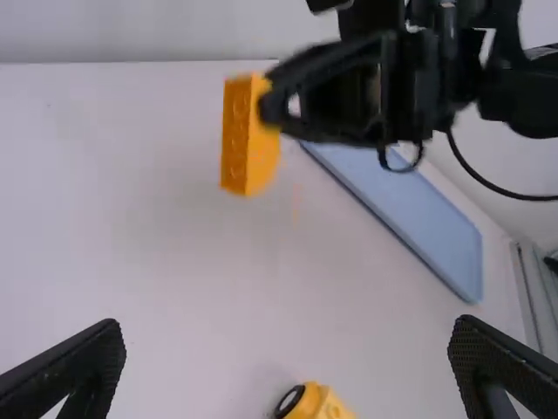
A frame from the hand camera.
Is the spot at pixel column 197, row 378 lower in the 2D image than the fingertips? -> Yep.
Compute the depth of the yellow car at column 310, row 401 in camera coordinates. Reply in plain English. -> Estimated at 22.4 cm.
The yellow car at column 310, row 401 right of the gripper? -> yep
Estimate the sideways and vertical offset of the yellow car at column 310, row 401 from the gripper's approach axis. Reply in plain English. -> You'd move 1.6 cm right and 13.8 cm down.
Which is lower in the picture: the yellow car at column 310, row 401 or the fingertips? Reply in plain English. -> In the picture, the yellow car at column 310, row 401 appears lower than the fingertips.
